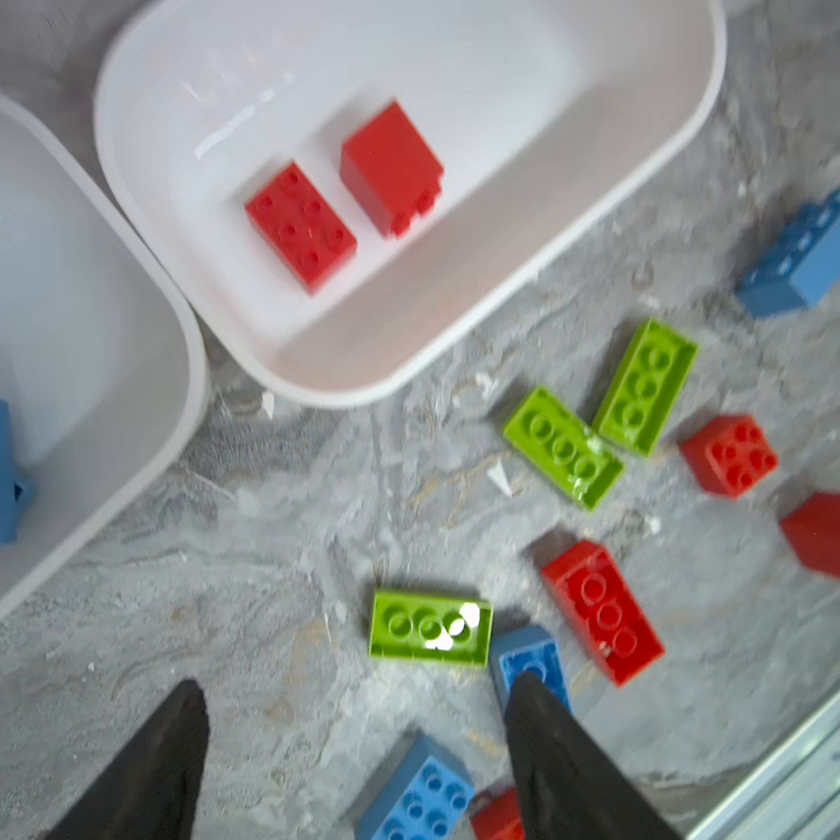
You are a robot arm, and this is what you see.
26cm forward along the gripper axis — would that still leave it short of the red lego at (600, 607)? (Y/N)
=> N
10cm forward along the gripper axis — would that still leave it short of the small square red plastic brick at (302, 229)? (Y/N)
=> Y
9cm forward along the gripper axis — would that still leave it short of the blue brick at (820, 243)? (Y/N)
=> Y
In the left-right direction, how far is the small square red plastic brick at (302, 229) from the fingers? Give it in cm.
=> Left by 2.6cm
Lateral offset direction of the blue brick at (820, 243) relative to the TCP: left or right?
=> Right
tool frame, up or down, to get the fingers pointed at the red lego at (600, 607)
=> Down
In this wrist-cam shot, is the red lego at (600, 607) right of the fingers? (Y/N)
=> Y
